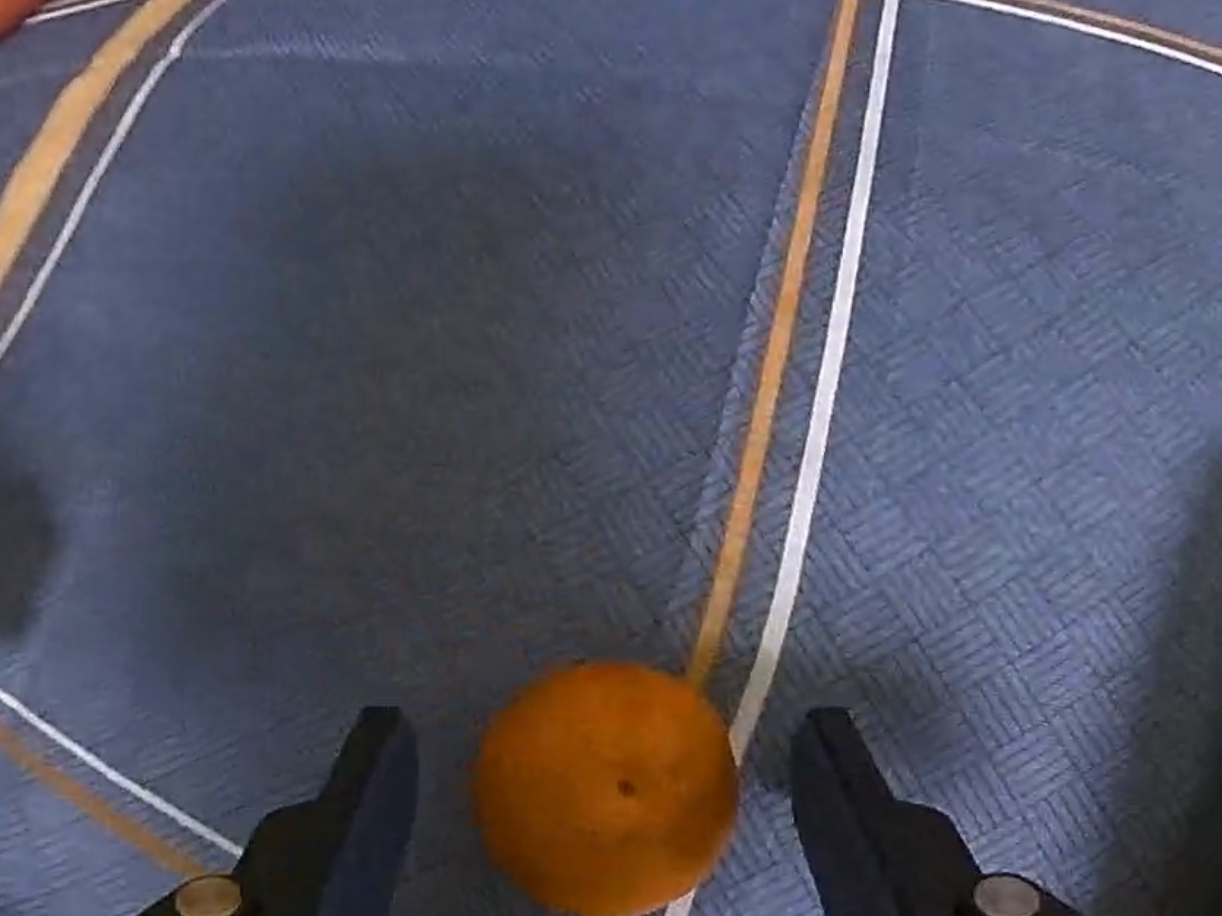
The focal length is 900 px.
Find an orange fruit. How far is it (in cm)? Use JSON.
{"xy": [603, 783], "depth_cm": 10.6}
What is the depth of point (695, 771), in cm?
10.9
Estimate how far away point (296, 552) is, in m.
0.155
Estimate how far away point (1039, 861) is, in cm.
11.3
